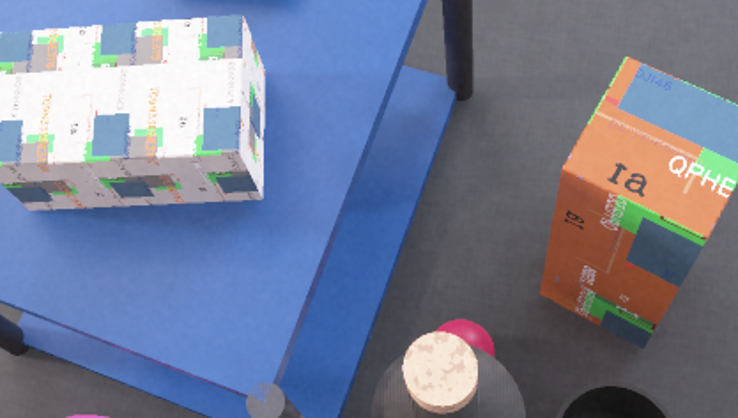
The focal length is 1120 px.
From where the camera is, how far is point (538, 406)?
75.5 centimetres

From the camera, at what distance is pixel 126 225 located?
0.579 m

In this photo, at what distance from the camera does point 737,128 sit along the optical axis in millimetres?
562

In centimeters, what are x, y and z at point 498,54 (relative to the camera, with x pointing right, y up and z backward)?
(9.6, 11.6, -84.3)

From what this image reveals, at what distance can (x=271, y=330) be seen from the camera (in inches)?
21.79

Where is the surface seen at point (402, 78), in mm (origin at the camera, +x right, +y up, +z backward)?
(25, 96, -826)

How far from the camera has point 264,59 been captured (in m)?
0.604

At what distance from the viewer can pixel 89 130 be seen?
0.528 metres

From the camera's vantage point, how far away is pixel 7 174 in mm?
536

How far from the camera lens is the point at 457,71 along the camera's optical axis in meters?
0.787

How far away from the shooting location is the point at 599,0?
2.789ft
